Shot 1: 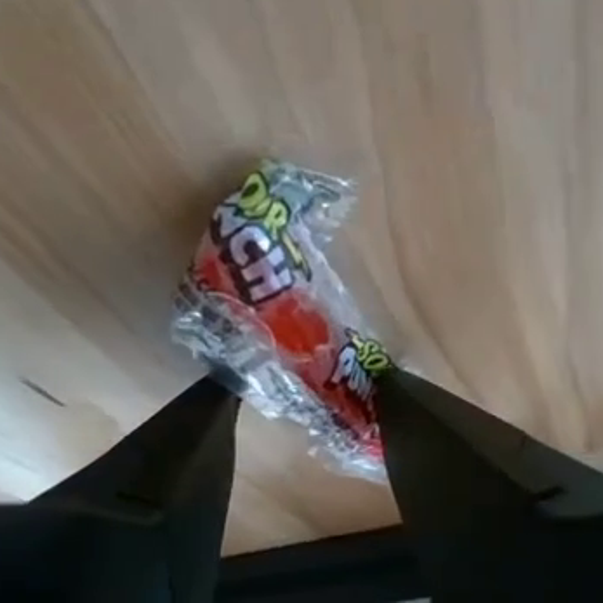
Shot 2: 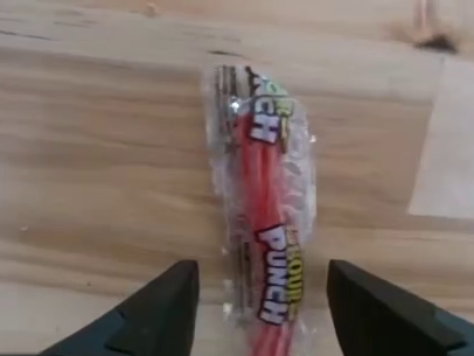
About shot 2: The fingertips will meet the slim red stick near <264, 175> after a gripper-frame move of 0.1 inches to the left, 1.2 inches up and 0.3 inches back.
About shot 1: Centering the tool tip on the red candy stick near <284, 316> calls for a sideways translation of 0.3 inches to the left.
